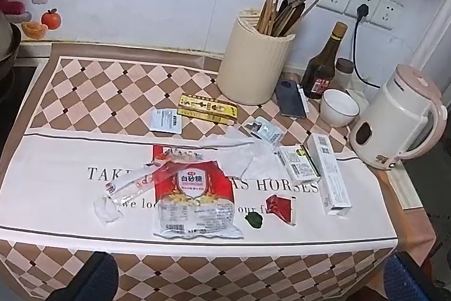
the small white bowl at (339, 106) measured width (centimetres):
10.4
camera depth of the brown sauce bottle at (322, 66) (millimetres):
817
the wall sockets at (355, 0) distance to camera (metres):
0.753
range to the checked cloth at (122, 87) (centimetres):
69.5
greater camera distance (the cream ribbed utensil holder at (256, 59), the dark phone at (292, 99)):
dark phone
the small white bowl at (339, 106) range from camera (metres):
0.811
